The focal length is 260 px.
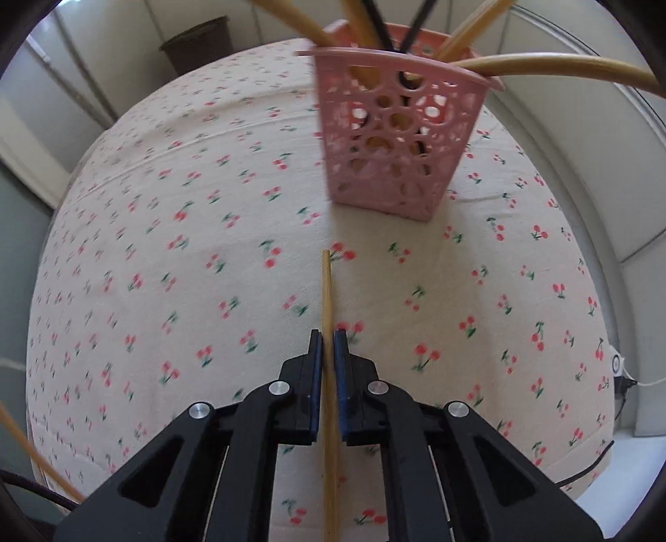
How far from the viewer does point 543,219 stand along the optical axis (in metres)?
0.144

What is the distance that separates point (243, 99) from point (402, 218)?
0.216m

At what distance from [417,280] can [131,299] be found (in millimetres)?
197

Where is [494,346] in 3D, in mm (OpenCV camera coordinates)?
(93, 40, 119)

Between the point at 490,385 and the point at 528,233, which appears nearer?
the point at 490,385

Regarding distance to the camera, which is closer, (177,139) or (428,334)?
(428,334)

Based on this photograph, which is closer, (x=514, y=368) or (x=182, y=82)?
(x=514, y=368)

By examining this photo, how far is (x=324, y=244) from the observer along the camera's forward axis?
0.150 m

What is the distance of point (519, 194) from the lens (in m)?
0.153

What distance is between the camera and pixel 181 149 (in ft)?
0.673

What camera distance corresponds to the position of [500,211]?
0.149 m

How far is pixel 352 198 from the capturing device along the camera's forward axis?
0.150 metres

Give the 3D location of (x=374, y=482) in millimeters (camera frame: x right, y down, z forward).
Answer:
(24, 106, 99)

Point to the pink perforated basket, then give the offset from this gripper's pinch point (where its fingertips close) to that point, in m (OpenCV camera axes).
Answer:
(396, 137), offset (0.030, -0.099, -0.027)

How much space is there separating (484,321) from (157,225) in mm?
240

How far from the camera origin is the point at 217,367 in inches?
5.08

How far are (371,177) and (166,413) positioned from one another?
0.186 m

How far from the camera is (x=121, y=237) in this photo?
0.566 ft
